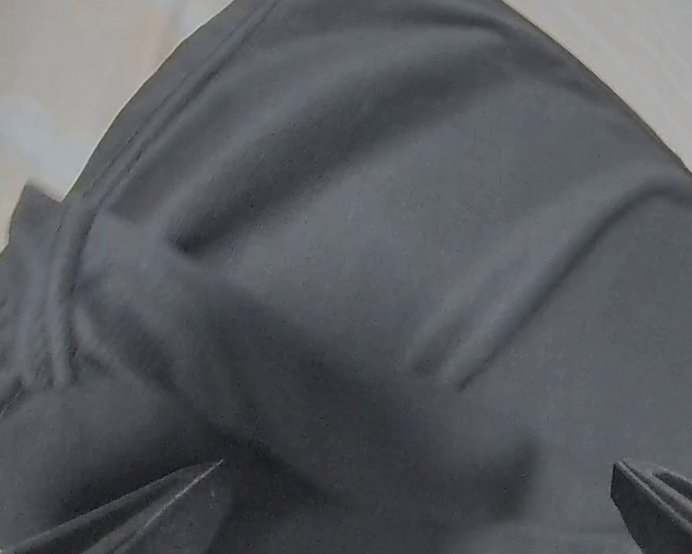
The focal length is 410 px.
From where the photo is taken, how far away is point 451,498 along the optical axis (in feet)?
0.397

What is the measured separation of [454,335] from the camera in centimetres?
13.3

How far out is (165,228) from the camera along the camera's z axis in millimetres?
114

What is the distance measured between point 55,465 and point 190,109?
109 mm

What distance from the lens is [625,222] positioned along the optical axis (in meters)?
0.181

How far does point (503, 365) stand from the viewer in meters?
0.136

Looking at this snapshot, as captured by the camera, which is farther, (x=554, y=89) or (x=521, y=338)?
(x=554, y=89)

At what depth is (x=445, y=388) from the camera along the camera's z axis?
127mm

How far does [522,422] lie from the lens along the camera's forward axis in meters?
0.133

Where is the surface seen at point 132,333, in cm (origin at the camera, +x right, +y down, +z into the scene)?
(-5.5, 1.4, 10.3)

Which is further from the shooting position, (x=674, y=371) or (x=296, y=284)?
(x=674, y=371)

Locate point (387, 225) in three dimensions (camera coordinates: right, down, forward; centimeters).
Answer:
(1.3, -1.7, 13.8)

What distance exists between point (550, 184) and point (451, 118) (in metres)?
0.055

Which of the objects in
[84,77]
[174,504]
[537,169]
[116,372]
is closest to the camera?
[174,504]

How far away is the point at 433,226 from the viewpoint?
144mm

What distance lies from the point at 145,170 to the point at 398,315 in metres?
0.088

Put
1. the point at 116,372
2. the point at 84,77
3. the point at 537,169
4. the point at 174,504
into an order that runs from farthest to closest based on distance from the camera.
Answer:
the point at 537,169
the point at 84,77
the point at 116,372
the point at 174,504

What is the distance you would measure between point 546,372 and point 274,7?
0.588 ft

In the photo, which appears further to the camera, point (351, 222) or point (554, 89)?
point (554, 89)

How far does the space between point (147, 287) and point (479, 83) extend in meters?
0.159

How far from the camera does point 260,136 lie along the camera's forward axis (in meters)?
0.131

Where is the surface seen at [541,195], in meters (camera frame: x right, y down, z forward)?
(0.084, -0.036, 0.166)

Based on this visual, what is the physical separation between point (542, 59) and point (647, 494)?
0.216m
